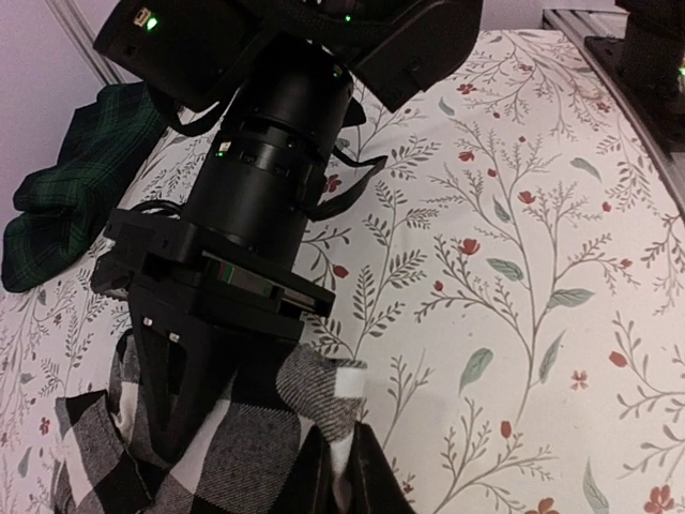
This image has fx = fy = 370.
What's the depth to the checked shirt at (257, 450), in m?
0.112 meters
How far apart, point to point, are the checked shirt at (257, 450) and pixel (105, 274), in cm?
13.8 centimeters
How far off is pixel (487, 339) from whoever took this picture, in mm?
174 millimeters
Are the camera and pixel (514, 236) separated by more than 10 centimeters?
yes
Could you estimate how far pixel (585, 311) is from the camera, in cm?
16.4 centimeters
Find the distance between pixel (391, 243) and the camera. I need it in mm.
225 millimeters
